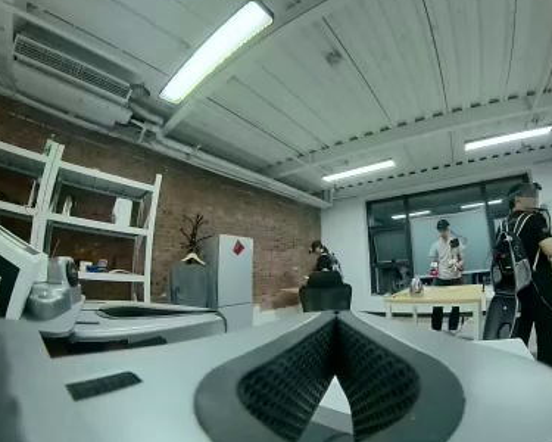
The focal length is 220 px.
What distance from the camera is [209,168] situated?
325.3 cm

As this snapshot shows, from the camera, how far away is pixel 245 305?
282.6 centimetres

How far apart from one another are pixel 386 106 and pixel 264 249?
2.944 m

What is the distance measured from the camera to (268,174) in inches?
156.54

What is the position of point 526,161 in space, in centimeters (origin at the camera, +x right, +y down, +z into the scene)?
(429.9, -102.1, 223.1)

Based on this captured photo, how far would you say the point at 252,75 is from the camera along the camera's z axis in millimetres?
1973

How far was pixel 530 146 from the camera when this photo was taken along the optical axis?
203.2 cm

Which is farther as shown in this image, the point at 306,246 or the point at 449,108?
the point at 306,246

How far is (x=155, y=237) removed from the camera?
110.23 inches

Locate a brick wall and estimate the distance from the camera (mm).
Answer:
(274, 251), 4109 mm

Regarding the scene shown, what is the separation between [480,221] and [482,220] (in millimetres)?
41

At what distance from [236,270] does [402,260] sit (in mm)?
3275

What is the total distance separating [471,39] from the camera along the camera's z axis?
1.014 meters

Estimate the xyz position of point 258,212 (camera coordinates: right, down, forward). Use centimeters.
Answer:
(-31.2, -14.1, 398.9)

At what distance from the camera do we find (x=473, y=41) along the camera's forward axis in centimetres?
103.2

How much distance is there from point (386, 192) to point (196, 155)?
3.656 metres

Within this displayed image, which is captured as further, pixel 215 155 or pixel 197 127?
pixel 215 155
